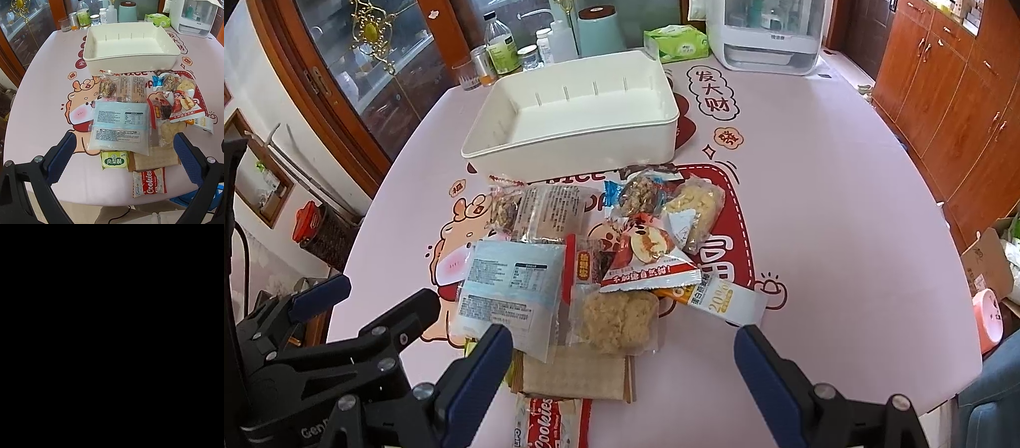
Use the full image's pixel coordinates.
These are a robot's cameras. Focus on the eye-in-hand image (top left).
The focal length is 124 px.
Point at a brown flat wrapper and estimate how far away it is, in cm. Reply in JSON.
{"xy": [154, 160], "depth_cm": 25.8}
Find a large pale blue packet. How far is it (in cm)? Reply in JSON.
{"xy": [119, 125], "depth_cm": 28.4}
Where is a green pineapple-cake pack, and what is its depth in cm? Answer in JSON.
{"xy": [115, 160], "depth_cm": 25.7}
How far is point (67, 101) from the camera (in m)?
0.361
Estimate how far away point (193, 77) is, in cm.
41.2
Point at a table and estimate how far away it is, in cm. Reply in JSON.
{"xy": [44, 84], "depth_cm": 40.3}
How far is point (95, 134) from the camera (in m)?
0.281
